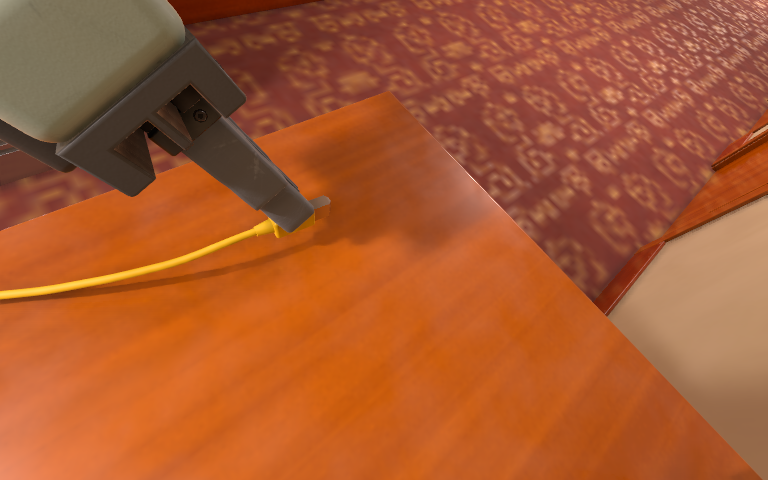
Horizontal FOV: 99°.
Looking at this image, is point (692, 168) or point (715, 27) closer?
point (692, 168)

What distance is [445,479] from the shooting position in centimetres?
18.6

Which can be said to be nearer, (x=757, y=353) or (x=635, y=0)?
(x=757, y=353)

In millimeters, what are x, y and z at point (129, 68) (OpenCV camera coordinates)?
(-63, -42, 81)

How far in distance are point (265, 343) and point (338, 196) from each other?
119 mm

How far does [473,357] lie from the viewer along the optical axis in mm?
223

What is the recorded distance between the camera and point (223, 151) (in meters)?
0.14

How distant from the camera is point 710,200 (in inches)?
57.56

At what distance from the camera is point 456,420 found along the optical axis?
0.20 meters

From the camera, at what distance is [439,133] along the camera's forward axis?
4.920 feet

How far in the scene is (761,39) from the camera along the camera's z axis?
303.5cm

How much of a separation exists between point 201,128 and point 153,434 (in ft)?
0.51

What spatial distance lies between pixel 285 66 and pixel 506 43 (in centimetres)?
135.9

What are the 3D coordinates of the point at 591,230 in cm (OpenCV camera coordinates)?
(89.7, -4.1, 142.5)

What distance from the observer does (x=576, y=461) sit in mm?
206

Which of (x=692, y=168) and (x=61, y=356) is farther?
(x=692, y=168)

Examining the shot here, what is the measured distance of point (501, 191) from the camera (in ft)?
4.64

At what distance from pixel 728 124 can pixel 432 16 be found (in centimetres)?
204.0

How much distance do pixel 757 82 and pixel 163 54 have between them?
158.57 inches

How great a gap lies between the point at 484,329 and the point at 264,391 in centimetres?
14.9

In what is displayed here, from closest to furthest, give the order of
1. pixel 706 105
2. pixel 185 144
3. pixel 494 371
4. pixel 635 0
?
pixel 185 144, pixel 494 371, pixel 706 105, pixel 635 0

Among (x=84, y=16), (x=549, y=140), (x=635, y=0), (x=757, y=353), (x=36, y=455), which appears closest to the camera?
(x=84, y=16)

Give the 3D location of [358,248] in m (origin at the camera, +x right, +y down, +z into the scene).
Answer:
(-0.019, 0.006, 0.242)
